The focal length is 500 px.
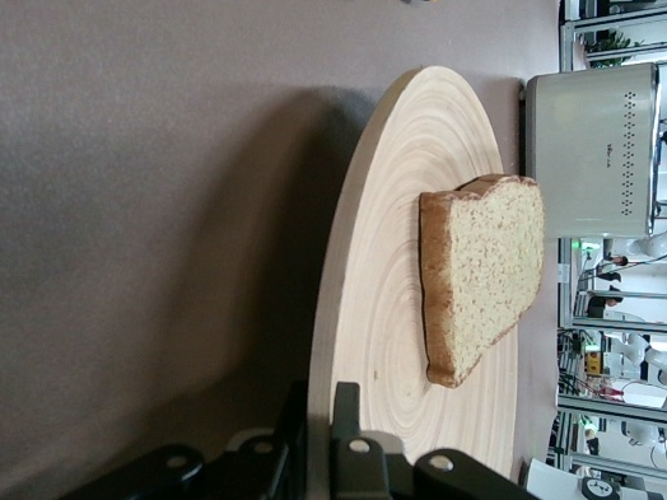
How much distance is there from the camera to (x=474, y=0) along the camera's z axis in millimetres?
461

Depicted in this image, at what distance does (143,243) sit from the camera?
139 millimetres

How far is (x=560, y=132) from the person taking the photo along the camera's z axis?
690 millimetres

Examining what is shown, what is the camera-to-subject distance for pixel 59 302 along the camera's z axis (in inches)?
4.66

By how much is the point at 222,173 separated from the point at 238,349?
2.39 inches

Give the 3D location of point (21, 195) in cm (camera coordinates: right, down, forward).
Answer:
(-6.8, -1.2, 11.0)

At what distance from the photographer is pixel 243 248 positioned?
0.18 metres

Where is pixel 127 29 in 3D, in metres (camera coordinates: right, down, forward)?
(-0.055, -0.059, 0.132)

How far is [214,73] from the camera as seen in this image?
0.16 metres

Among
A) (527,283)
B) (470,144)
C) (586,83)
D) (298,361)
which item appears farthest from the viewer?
(586,83)

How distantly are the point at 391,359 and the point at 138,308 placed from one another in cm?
13.9

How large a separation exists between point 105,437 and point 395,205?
5.67 inches

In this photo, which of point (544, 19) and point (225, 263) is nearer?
point (225, 263)

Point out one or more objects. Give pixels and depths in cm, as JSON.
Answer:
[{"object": "plate", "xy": [388, 314], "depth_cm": 23.5}]

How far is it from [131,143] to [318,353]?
0.08 m

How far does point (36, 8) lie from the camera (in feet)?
0.37

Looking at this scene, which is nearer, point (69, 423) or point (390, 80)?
point (69, 423)

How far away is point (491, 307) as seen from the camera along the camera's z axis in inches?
11.87
